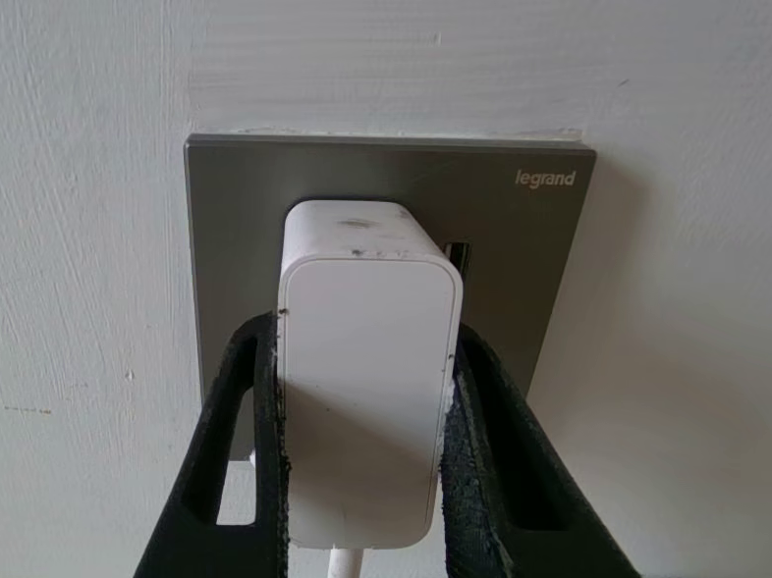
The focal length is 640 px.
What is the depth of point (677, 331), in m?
0.17
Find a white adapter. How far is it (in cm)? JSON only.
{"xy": [367, 278], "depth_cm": 10.4}
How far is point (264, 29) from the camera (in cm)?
13.1
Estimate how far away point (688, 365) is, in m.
0.18
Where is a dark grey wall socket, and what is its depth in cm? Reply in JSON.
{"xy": [490, 192], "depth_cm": 14.1}
